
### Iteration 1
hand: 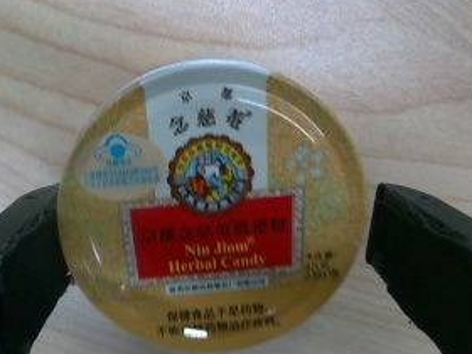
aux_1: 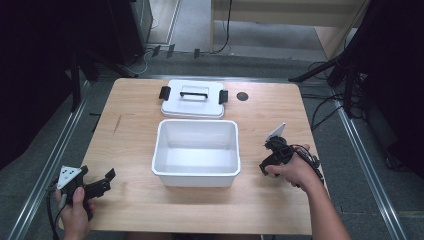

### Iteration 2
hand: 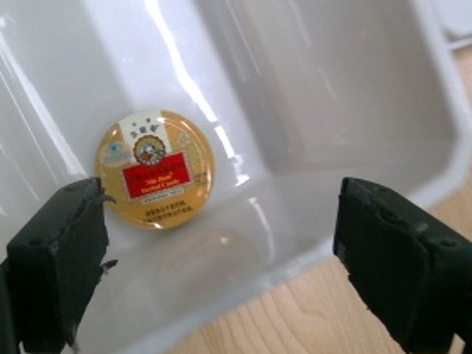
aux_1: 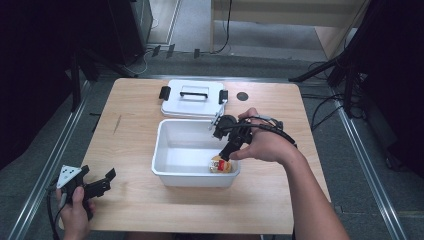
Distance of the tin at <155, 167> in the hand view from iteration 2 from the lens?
Approximately 211 millimeters.
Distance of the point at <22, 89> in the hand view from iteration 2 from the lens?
Approximately 213 millimeters.
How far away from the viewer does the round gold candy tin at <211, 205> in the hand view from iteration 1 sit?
Approximately 80 millimeters.
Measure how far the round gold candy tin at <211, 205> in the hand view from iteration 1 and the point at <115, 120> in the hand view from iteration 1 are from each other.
Approximately 27 millimeters.
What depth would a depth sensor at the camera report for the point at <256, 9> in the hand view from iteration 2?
Approximately 244 millimeters.
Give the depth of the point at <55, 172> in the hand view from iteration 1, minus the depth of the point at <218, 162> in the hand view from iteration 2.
-148 millimeters.
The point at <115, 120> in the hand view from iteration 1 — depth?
Approximately 72 millimeters.
